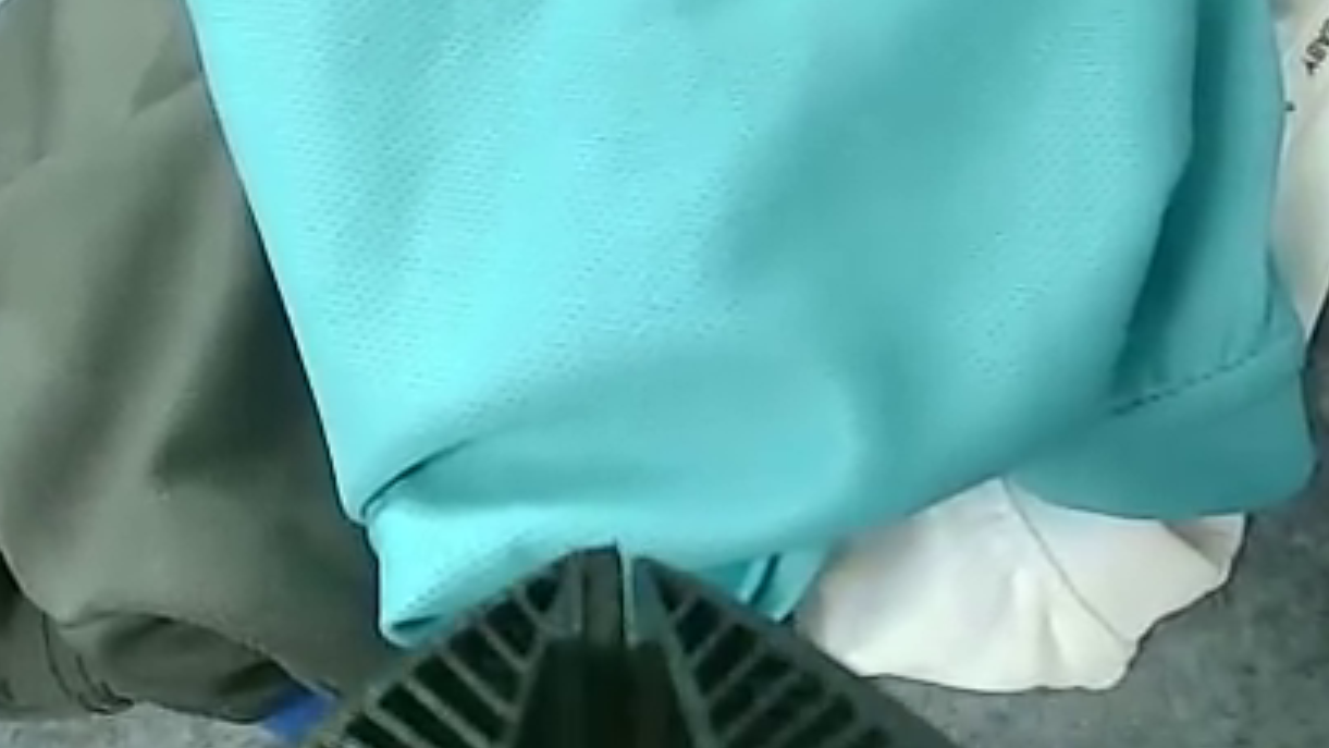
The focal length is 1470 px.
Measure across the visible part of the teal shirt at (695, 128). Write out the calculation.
Actual span ≈ 15.6 cm
Opposite edges: (258, 226), (1265, 1)
Span in pixels = √((1265 − 258)² + (226 − 1)²) = 1032 px
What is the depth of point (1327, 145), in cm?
27.5
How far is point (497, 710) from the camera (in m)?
0.108
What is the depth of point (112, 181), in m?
0.234
